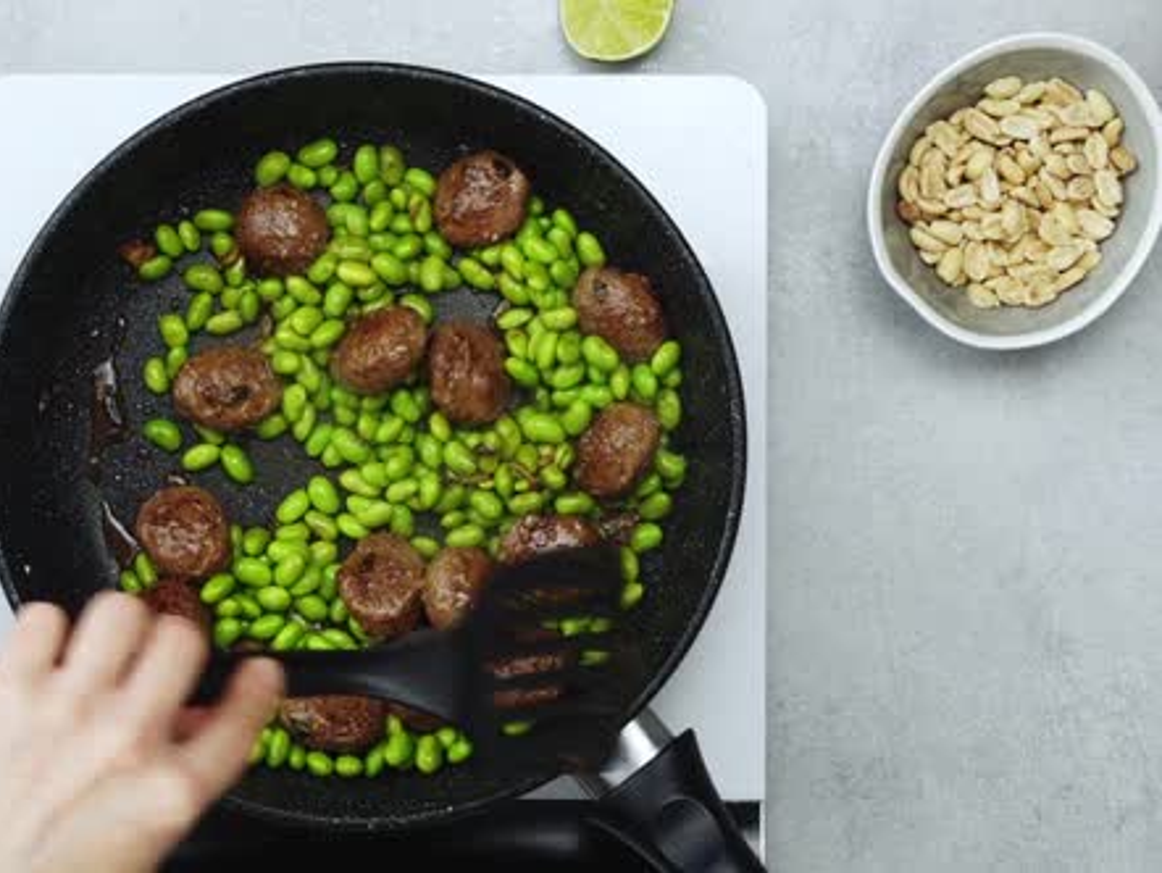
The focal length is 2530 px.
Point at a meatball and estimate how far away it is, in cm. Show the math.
Position in the image: (382, 585)
Opposite edges: (377, 535), (390, 637)
Size in pixels = √((390 − 377)² + (637 − 535)²) = 103 px
True size ≈ 4.0 cm
Depth = focal length × true size / size in pixels = 2530 × 4.0 / 103 = 98.3 cm
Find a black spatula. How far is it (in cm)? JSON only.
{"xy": [419, 669], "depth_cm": 83.4}
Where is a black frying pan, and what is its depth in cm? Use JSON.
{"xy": [119, 327], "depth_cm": 101.7}
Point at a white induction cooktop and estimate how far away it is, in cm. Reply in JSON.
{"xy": [608, 109], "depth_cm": 100.4}
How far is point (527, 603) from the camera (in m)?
0.838
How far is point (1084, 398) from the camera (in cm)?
104.2
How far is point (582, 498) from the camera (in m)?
0.988
